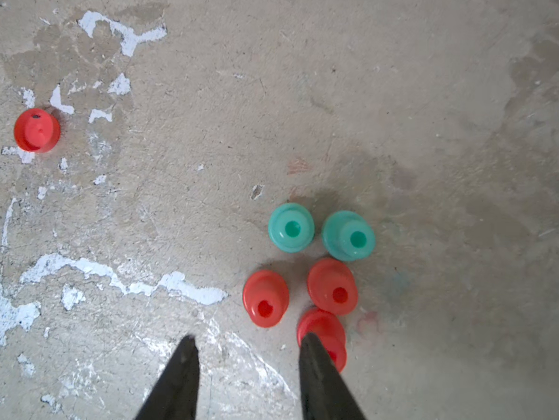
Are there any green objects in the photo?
Yes, there are.
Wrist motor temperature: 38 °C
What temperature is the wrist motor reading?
The wrist motor is reading 38 °C.
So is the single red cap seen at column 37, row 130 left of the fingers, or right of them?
Left
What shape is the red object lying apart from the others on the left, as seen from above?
Round
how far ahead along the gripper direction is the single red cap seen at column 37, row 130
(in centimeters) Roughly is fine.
Around 13 cm
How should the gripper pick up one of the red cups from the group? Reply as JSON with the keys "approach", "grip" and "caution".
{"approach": "from above", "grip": "light pinch on opposite sides", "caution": "avoid knocking the neighbouring cups"}
